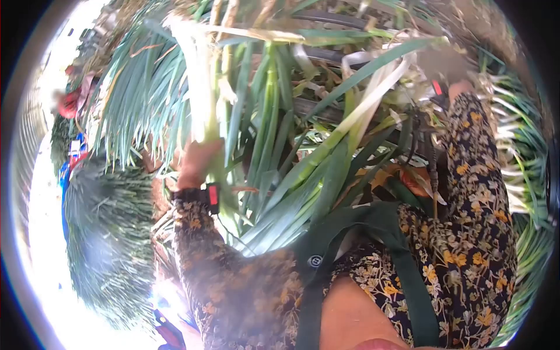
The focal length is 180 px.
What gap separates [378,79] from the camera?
358 millimetres

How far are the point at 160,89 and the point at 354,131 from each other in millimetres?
694

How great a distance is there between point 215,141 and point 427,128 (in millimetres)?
498

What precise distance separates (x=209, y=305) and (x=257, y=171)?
338 millimetres

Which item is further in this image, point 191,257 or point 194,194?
point 194,194

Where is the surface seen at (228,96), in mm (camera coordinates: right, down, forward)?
(-153, -220, 418)

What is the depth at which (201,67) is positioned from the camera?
11.46 inches

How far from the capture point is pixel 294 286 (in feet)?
0.703

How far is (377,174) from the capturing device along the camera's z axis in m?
0.514

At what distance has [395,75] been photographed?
1.021 ft

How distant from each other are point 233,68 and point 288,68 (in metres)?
0.156

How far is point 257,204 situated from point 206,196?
128 mm

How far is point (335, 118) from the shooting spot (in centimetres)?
43.4

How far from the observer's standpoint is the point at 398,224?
0.247 metres

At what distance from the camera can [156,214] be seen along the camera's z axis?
1080 mm

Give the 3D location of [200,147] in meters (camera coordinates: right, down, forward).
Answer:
(-0.180, -0.067, 0.342)

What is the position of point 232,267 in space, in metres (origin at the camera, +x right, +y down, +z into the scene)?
(-0.099, 0.161, 0.290)

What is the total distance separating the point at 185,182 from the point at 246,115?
281mm

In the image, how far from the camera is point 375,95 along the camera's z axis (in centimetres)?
33.3
